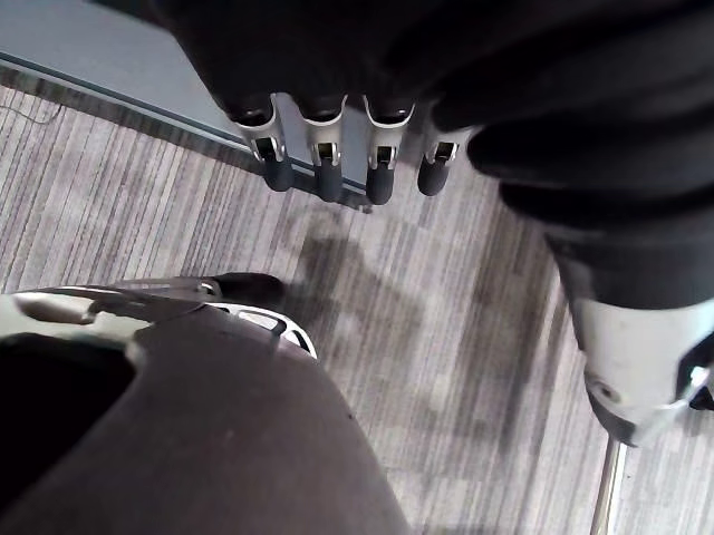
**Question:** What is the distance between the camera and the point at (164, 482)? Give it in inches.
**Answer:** Roughly 2.9 inches.

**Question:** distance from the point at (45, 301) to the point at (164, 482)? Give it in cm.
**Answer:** Estimated: 12.0 centimeters.

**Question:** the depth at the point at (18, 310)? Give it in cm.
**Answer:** The depth is 13.6 centimeters.

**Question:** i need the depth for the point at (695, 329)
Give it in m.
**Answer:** Maybe 0.083 meters.

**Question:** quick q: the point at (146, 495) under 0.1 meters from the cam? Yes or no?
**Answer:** Yes

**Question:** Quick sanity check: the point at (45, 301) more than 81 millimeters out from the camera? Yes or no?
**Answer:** Yes

